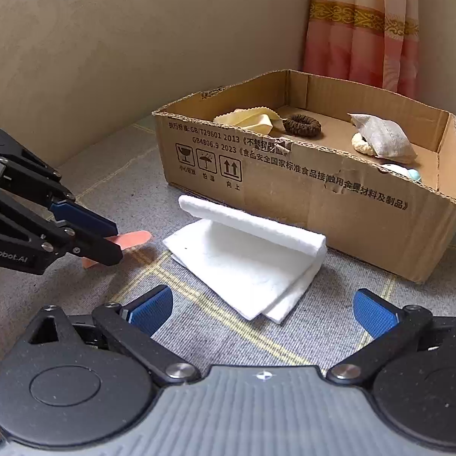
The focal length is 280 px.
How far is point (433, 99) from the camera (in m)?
0.907
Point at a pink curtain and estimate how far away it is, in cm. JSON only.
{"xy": [360, 40], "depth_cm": 63.2}
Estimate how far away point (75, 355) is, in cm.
5.2
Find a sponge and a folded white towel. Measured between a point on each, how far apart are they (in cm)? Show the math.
Sponge: at (134, 237), depth ≈ 19.8 cm
Folded white towel: at (251, 263), depth ≈ 19.2 cm
Difference in the image plane ≈ 9.1 cm
Depth difference = 19.8 - 19.2 = 0.6 cm
Straight-line distance = √(difference in the image plane² + depth difference²) = √(9.1² + 0.6²) = 9.1 cm
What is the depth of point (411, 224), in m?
0.154
